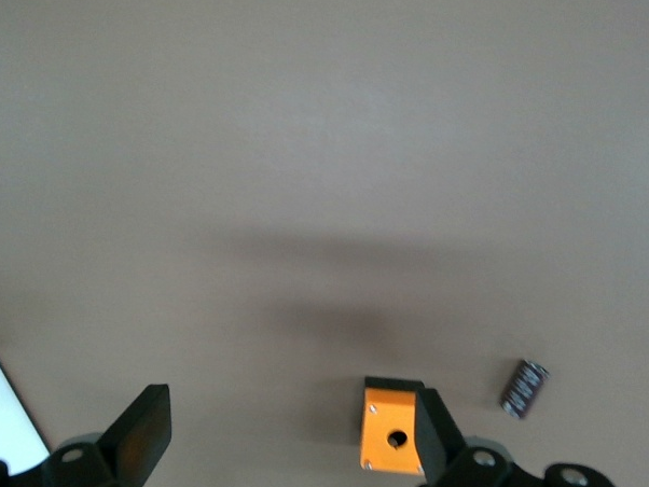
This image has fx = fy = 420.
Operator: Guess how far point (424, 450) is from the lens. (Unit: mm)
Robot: 133
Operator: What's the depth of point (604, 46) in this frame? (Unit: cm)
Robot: 42.4
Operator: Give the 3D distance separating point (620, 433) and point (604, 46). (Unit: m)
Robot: 0.437
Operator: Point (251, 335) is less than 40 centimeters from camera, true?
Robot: No
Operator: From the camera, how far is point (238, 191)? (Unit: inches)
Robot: 18.5
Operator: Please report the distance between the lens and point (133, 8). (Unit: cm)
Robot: 44.4
